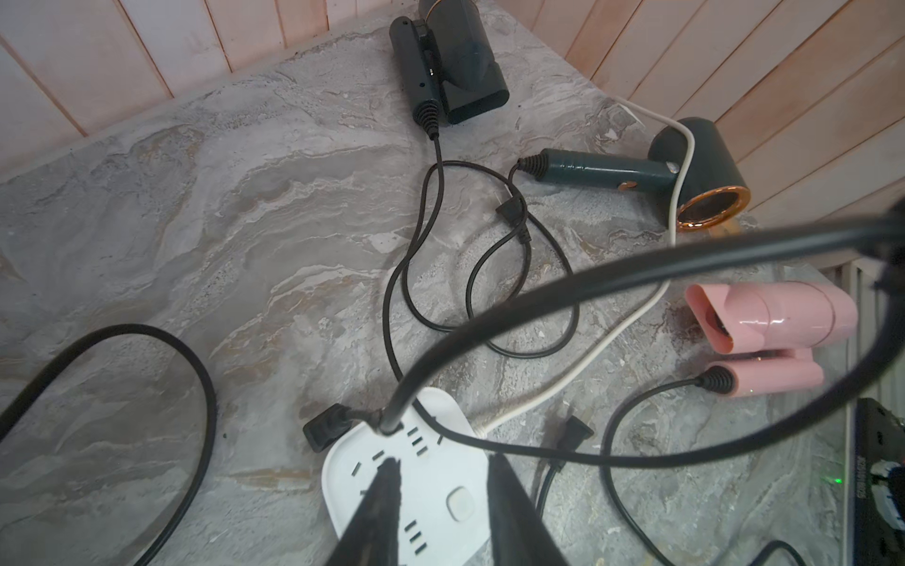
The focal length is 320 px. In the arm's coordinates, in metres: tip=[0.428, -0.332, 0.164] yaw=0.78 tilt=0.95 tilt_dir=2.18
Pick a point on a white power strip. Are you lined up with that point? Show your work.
White power strip: at (436, 495)
Going straight down, the gripper lands at: (397, 462)
Offset right in the picture ≈ 0.022 m
Offset up in the picture ≈ -0.016 m
Picture right, in the arm's axes = (cos(yaw), sin(yaw)) = (cos(0.78), sin(0.78)) = (0.711, 0.703)
Picture up, in the arm's axes = (-sin(yaw), cos(yaw)) = (-0.703, 0.711)
Move = offset right × picture right + offset up × picture up = 0.022 × (0.711, 0.703) + (-0.016) × (-0.703, 0.711) = (0.027, 0.004) m
New position = tip + move = (0.428, -0.332) + (0.027, 0.004) = (0.455, -0.328) m
Distance to move = √(0.027² + 0.004²) = 0.027 m
Lined up (within 0.02 m)? 0.027 ≥ 0.02, so no
